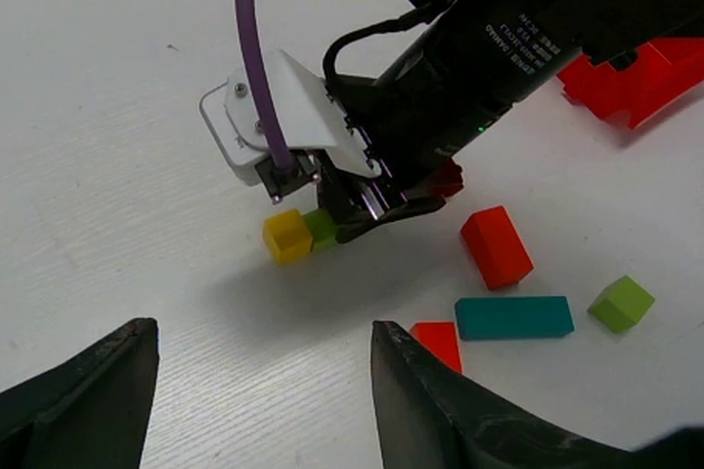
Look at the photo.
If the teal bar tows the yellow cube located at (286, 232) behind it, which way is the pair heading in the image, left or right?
right
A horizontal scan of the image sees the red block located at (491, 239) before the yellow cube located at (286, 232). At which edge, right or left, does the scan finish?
left
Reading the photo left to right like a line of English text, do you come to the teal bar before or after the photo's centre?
after
